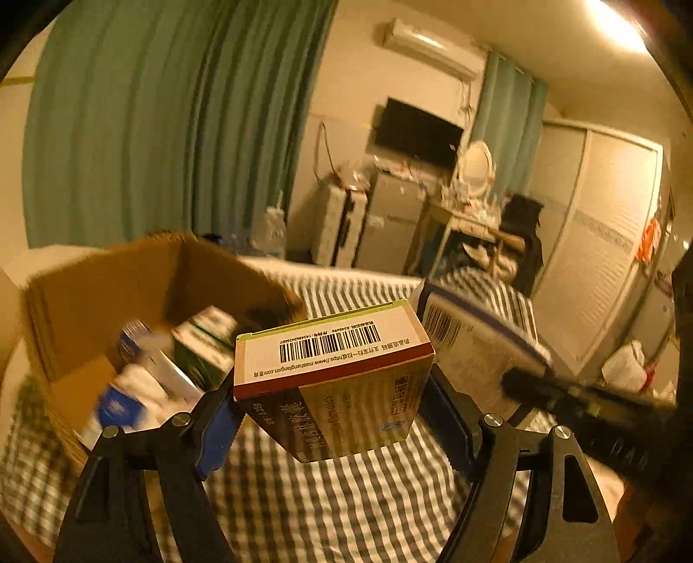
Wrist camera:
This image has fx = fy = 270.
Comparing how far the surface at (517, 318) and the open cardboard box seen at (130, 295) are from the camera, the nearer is the open cardboard box seen at (130, 295).
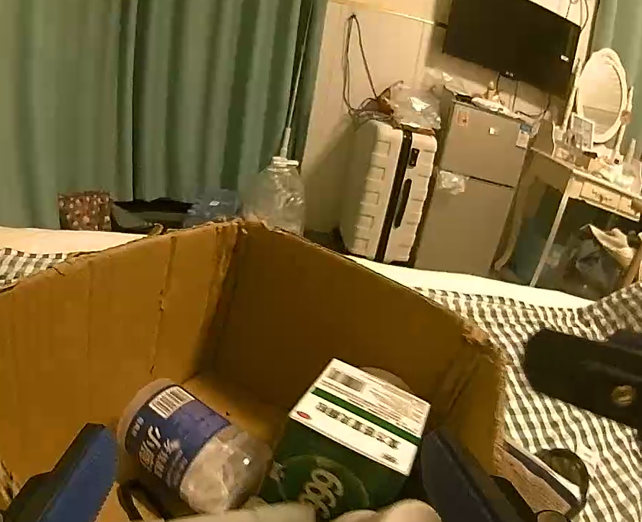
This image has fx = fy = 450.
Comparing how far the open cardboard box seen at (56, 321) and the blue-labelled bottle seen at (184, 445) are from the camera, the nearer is the open cardboard box.
